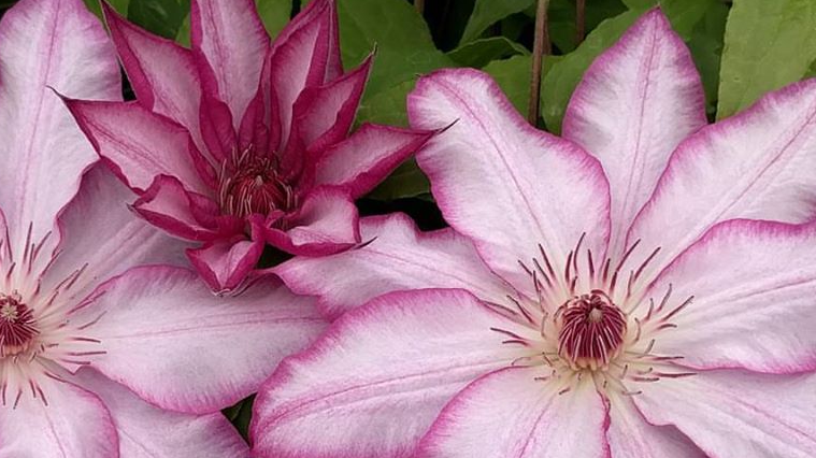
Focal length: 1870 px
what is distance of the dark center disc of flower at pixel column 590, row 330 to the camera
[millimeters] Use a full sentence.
The distance between the lens and the dark center disc of flower at pixel column 590, row 330 is 352 millimeters.
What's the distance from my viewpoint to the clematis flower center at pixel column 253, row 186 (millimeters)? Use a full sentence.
The clematis flower center at pixel column 253, row 186 has a depth from the camera of 365 millimeters.
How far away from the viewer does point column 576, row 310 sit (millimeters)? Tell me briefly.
Point column 576, row 310 is at a depth of 354 millimeters.
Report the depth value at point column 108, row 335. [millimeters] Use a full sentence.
The distance from the camera to point column 108, row 335 is 376 millimeters.
